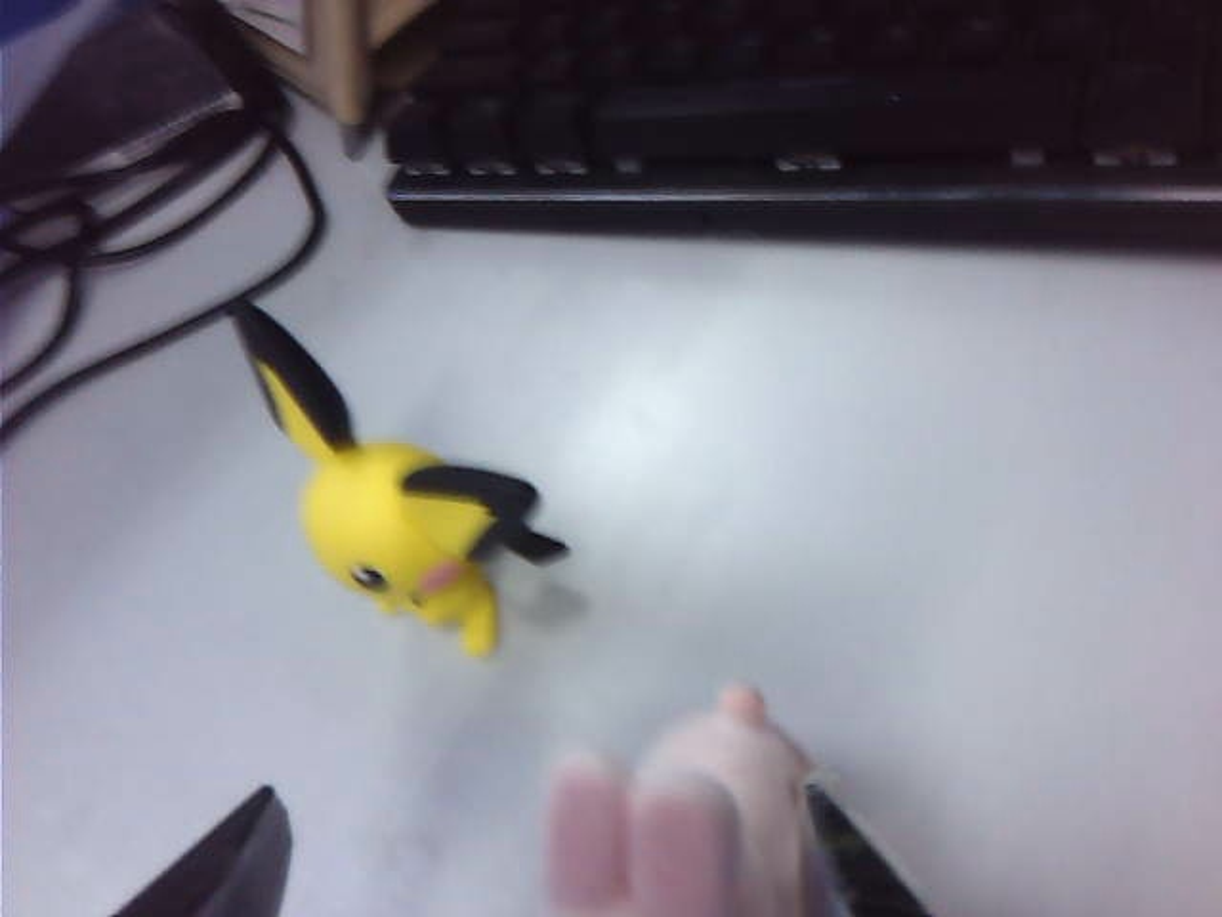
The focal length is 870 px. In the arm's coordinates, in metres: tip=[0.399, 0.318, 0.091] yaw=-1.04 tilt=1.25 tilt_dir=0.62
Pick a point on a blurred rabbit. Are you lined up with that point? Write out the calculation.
Blurred rabbit: at (697, 824)
Spot straight below the gripper: (540, 793)
Offset right in the picture ≈ 0.017 m
Offset up in the picture ≈ -0.004 m
Picture right, in the arm's axes = (cos(yaw), sin(yaw)) = (cos(-1.04), sin(-1.04)) = (0.506, -0.862)
Picture up, in the arm's axes = (-sin(yaw), cos(yaw)) = (0.862, 0.506)
Move = offset right × picture right + offset up × picture up = 0.017 × (0.506, -0.862) + (-0.004) × (0.862, 0.506) = (0.005, -0.017) m
Target = tip + move = (0.399, 0.318) + (0.005, -0.017) = (0.404, 0.301) m
Distance to move = √(0.005² + (-0.017)²) = 0.018 m
Lined up (within 0.02 m)? 0.018 < 0.02, so yes
